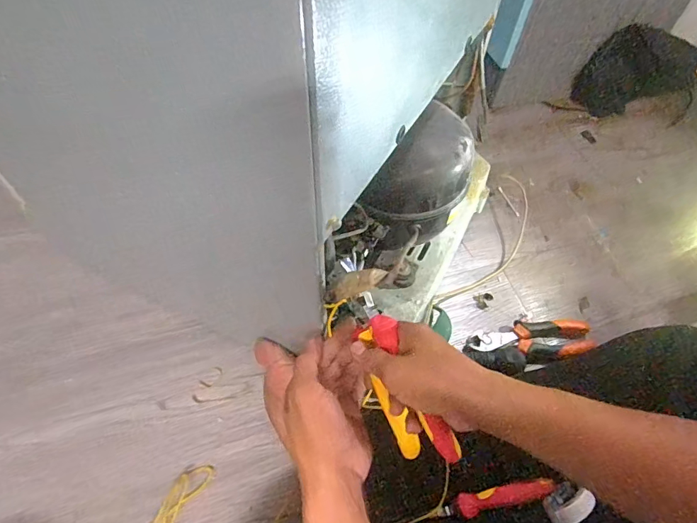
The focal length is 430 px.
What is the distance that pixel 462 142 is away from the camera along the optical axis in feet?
1.528

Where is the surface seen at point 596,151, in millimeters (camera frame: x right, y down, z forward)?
(526, -233, 851)

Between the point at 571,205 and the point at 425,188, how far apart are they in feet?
1.406

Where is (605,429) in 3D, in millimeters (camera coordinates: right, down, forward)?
(186, 121, 299)

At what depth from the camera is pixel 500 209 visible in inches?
29.34

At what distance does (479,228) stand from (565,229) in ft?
0.509

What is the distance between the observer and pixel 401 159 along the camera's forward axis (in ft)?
1.539

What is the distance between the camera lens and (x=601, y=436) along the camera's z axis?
0.301m

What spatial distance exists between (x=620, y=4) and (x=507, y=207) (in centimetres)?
46.7

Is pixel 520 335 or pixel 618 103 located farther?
pixel 618 103

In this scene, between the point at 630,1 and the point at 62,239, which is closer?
the point at 62,239

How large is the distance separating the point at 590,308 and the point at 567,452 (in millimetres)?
402

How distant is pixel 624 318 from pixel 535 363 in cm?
18.2

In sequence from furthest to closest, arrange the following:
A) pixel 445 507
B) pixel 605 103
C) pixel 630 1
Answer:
pixel 605 103 > pixel 630 1 > pixel 445 507

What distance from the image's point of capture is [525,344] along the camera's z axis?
58.1cm

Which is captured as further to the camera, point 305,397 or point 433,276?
point 433,276

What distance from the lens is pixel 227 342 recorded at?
0.606m

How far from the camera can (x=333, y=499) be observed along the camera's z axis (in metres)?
0.332

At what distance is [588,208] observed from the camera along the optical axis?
74.9 cm

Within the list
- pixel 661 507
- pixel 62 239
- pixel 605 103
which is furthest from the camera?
pixel 605 103

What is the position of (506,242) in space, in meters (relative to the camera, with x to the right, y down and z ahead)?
(0.270, -0.033, 0.705)

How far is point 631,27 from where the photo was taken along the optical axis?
0.806 meters

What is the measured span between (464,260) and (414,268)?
143 millimetres
